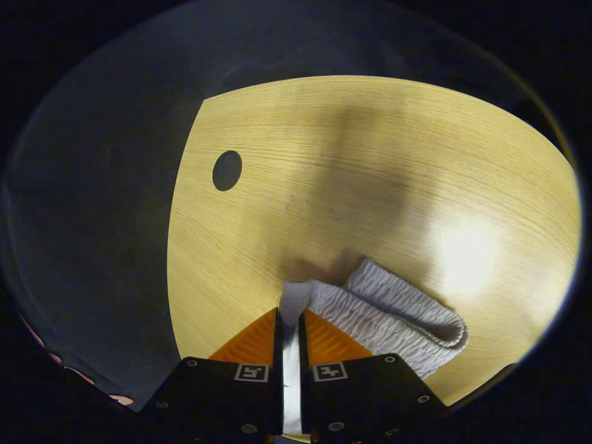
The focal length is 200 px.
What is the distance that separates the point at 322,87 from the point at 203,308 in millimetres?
396

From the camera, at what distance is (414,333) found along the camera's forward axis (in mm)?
106

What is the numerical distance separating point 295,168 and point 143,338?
0.547 metres

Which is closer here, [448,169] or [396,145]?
[448,169]

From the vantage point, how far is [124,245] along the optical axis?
248 mm

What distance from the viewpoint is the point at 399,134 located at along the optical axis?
0.136m

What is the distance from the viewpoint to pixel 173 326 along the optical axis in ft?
1.229

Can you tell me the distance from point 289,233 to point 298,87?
198 millimetres

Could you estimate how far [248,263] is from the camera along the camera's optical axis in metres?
0.219

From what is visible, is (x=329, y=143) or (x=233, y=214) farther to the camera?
(x=233, y=214)

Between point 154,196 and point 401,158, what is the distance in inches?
14.71

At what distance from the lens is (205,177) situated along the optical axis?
10.50 inches

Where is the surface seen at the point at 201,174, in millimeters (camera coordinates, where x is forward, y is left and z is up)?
(272, 144, 84)

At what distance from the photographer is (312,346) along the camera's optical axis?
8.7 centimetres

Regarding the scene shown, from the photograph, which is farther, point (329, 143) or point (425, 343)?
point (329, 143)

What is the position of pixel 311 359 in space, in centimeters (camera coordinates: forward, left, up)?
(7.4, -0.9, -7.5)

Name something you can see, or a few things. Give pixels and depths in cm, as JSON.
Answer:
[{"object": "waist", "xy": [382, 311], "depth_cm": 12.9}]

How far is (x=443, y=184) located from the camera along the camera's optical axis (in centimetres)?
12.0
